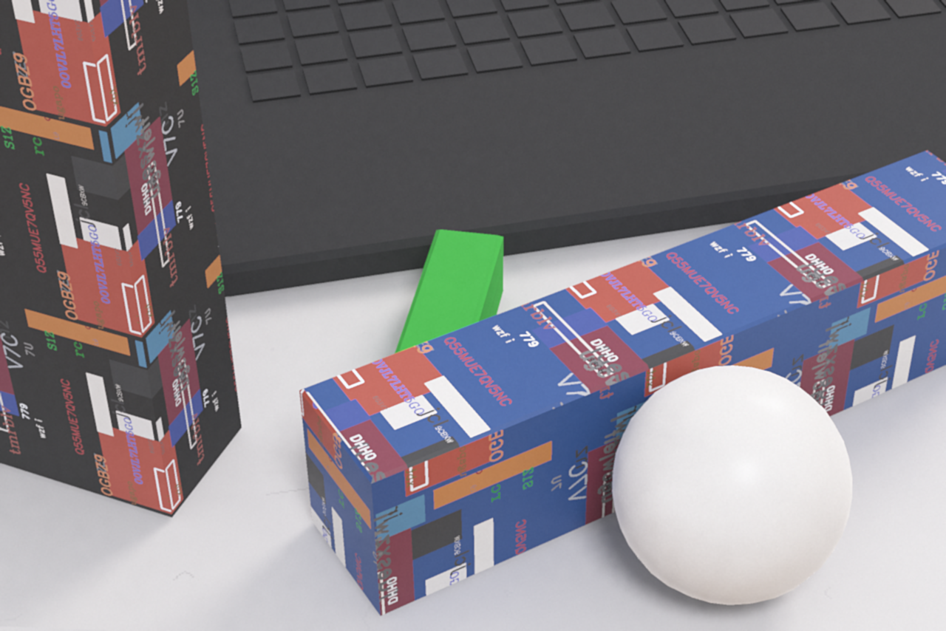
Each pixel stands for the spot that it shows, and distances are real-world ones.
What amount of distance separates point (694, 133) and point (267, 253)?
14.5 centimetres

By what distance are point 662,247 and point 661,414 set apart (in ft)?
0.464

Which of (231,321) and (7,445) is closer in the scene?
(7,445)

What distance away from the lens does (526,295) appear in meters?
0.533

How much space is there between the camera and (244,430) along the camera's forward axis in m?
0.489

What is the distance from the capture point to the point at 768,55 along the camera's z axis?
61.4cm

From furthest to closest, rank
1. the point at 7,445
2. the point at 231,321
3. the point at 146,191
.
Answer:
the point at 231,321
the point at 7,445
the point at 146,191

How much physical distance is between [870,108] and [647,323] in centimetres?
17.7

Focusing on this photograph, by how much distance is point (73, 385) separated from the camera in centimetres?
44.6

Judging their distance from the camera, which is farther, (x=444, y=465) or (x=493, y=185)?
(x=493, y=185)

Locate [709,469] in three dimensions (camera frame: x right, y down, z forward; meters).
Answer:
(0.053, 0.035, 0.404)

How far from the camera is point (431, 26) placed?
63.0 cm

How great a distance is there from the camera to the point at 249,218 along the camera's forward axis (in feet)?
1.787

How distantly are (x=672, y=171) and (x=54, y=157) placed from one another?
22.4 centimetres

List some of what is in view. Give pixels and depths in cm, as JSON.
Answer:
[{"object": "box", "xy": [586, 357], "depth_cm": 43.9}]

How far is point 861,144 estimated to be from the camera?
1.874ft

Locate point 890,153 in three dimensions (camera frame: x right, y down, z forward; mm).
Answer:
(132, -51, 567)

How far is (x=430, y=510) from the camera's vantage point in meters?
0.424
